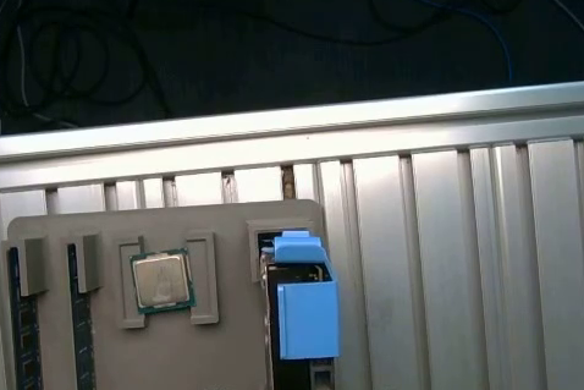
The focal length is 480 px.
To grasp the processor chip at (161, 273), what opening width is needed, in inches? About 1.4 inches across.
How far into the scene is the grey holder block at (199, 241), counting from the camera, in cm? Around 30.9 centimetres.
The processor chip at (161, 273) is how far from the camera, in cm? That's 30.4 centimetres.
